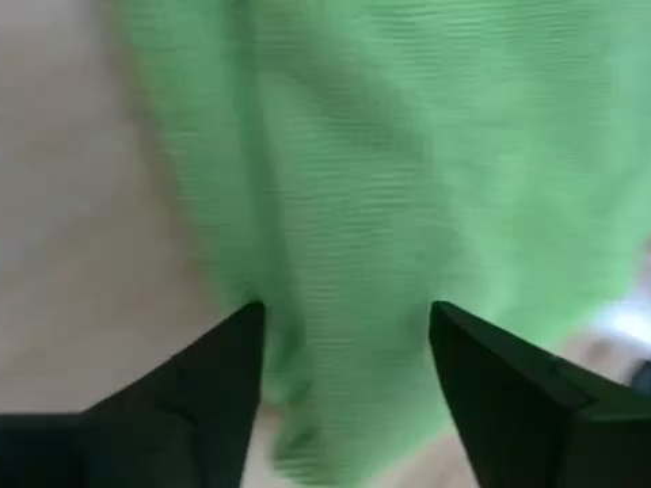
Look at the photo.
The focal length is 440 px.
At what distance from the camera does the spot at (586, 235) appear? Measure in inches. Tell me briefly.
Answer:
About 7.3 inches.
At what distance from the camera does the spot at (128, 256) appear? Measure in inches. Tell me briefly.
Answer:
About 3.9 inches.
At what distance from the camera does the spot at (635, 224) appear? Measure in inches. Tell me briefly.
Answer:
About 8.4 inches.
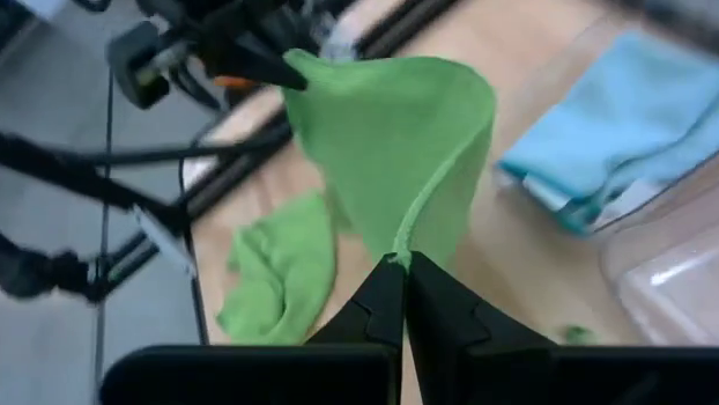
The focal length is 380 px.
At what distance from the camera does the spot at (69, 216) appear? Measure in inches. Tell me briefly.
Answer:
About 113.4 inches.
At what distance from the camera does the spot at (632, 311) appear? Measure in inches. Tell me briefly.
Answer:
About 13.0 inches.
At what distance from the camera does the spot at (130, 78) appear? Measure in inches. Tell me briefly.
Answer:
About 9.7 inches.
